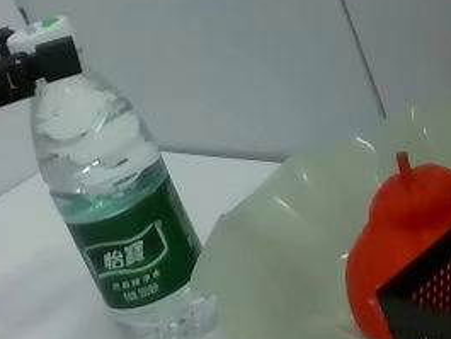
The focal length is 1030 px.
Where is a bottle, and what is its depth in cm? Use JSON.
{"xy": [101, 162], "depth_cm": 51.3}
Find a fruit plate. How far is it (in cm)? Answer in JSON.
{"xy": [278, 249], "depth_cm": 53.0}
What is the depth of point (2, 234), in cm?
82.7
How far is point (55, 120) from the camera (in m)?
0.513
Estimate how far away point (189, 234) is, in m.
0.557
